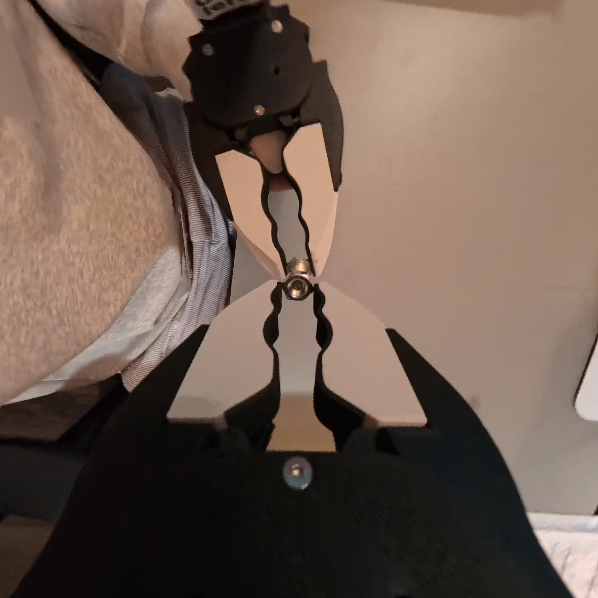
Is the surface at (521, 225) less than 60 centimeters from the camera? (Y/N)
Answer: Y
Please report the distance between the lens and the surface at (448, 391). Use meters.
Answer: Looks like 0.072 meters.
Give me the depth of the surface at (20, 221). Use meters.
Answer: 0.205 meters, roughly.
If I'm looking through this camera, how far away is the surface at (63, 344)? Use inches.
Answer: Close to 8.1 inches.
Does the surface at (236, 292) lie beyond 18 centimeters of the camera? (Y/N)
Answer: Y
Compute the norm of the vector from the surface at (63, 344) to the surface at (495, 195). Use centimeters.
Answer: roughly 46.2 centimeters
